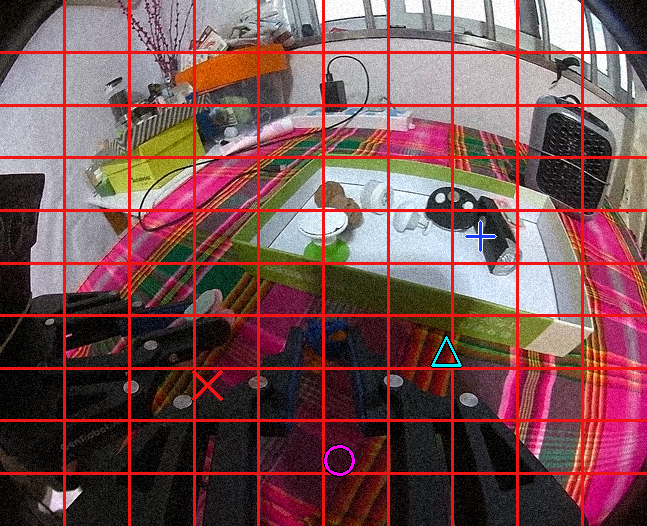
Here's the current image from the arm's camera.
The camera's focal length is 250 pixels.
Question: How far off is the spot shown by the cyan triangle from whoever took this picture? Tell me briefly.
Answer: Close to 12.4 centimeters.

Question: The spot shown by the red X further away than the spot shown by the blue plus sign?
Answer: nope

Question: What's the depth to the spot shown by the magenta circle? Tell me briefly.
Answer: 9.5 centimeters or so.

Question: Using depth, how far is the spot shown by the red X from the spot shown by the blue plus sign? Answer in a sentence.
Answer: They're about 22.5 centimeters apart.

